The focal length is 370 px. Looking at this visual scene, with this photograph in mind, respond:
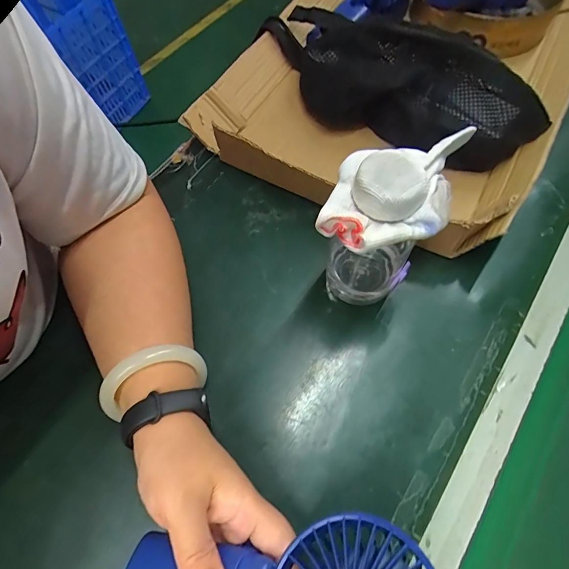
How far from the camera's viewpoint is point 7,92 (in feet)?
0.638

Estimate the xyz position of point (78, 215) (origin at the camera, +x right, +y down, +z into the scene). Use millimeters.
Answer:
(-155, -52, 280)

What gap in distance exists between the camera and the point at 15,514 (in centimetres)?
28.4

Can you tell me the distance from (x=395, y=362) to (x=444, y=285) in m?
0.099

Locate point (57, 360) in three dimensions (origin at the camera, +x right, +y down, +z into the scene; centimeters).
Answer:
(-19.7, 6.6, 32.5)

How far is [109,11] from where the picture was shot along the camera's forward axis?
1.097 meters

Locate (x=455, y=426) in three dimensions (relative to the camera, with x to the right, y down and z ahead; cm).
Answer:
(13.9, 11.5, 29.6)

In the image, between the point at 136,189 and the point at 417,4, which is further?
the point at 417,4

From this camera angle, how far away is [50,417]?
31.1 centimetres

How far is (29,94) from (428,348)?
339mm

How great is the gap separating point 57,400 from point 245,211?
0.803ft

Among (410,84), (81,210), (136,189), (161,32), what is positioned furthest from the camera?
(161,32)

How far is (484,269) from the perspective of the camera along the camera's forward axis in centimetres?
35.9

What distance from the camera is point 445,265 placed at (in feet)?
1.190

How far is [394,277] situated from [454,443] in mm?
140

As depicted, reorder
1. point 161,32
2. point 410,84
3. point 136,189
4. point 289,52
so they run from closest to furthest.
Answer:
point 136,189, point 410,84, point 289,52, point 161,32

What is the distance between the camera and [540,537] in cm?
28.3

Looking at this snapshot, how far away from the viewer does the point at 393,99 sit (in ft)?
1.208

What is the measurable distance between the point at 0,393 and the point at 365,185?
13.24 inches

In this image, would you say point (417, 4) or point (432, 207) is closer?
point (432, 207)

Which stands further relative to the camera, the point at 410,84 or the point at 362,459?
the point at 410,84

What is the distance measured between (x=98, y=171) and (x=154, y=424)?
0.182 m

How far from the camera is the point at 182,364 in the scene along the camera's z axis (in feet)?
0.908
